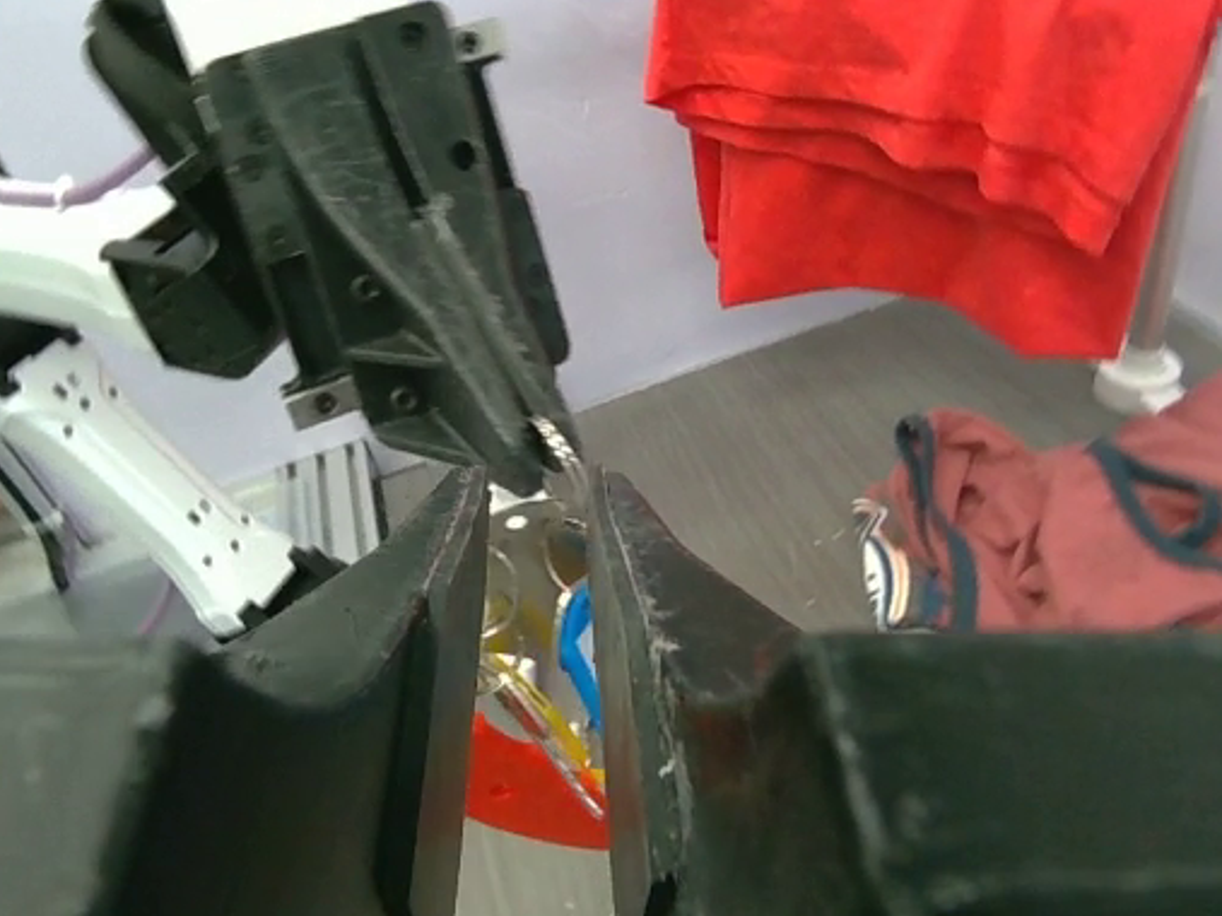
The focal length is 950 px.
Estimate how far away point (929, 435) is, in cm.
67.6
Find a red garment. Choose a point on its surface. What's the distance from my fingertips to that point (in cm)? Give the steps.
Where the fingertips would meet: at (534, 488), depth: about 14.9 cm
Red garment: at (924, 112), depth: about 54.6 cm
Ahead = object depth - fingertip depth = 54.6 - 14.9 = 39.7 cm
Right of the fingertips: about 22.0 cm
Down from the fingertips: about -17.0 cm
Distance = sqrt(ahead^2 + right^2 + down^2) = sqrt(39.7^2 + 22.0^2 + (-17.0)^2) = 48.5 cm
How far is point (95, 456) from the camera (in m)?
0.533
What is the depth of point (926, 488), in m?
0.661
